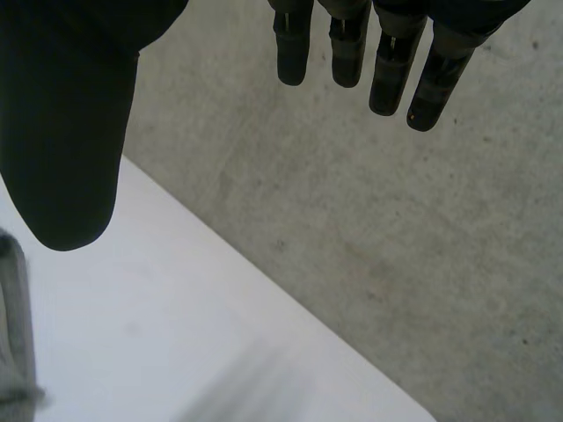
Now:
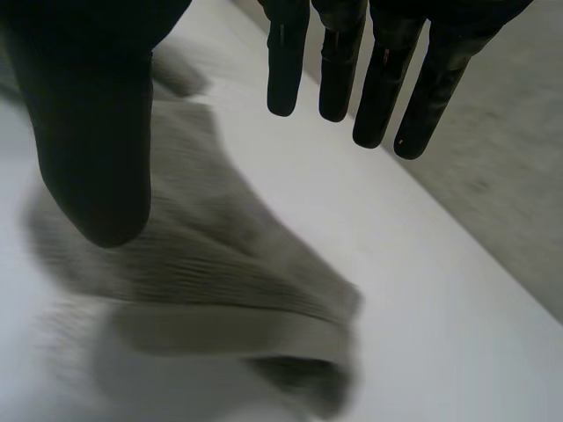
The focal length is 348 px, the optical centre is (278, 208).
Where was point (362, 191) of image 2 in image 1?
[173, 269]
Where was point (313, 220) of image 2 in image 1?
[111, 308]
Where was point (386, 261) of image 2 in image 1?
[189, 334]
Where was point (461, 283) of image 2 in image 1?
[267, 338]
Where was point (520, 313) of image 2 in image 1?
[324, 353]
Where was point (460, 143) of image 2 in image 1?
[262, 214]
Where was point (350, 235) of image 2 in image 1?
[152, 315]
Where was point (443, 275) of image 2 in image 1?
[250, 335]
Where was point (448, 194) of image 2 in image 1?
[262, 258]
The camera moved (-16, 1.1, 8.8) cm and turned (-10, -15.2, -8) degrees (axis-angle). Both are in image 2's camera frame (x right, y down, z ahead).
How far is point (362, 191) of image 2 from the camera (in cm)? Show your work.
In image 1: (173, 269)
Lens distortion: small
With the camera's turn undone = (173, 269) rotated by (10, 15.2, 8) degrees = (266, 198)
Parallax in x = 266 - 362 = -96 px
Pixels from centre = 266 - 278 = -12 px
Depth = (focal length * move right - pixels from centre * move ahead) / parallax = (348 * (-16) - (-12) * 8.8) / (-96) = (-5568 - (-105.6)) / (-96) = -5462.4 / (-96) = 56.9 cm
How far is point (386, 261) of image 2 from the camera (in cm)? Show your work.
In image 1: (189, 334)
Lens distortion: small
With the camera's turn undone = (189, 334) rotated by (10, 15.2, 8) degrees = (274, 259)
Parallax in x = 274 - 386 = -112 px
Pixels from centre = 274 - 278 = -4 px
Depth = (focal length * move right - pixels from centre * move ahead) / parallax = (348 * (-16) - (-4) * 8.8) / (-112) = (-5568 - (-35.2)) / (-112) = -5532.8 / (-112) = 49.4 cm
